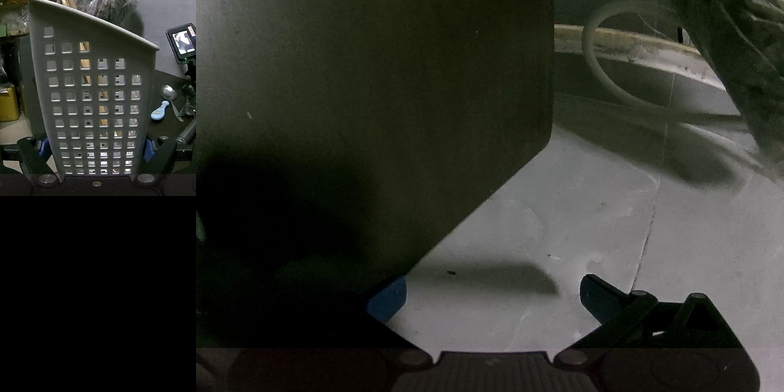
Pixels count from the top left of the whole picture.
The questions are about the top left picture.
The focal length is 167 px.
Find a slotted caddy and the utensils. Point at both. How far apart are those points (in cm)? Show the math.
Slotted caddy: at (95, 92), depth ≈ 9.2 cm
Utensils: at (189, 106), depth ≈ 32.0 cm
Gap across the image ≈ 20.2 cm
Depth gap = 32.0 - 9.2 = 22.8 cm
Distance = √(gap across the image² + depth gap²) = √(20.2² + 22.8²) = 30.5 cm
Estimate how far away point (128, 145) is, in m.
0.11
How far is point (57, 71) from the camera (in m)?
0.09
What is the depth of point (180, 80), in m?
0.53
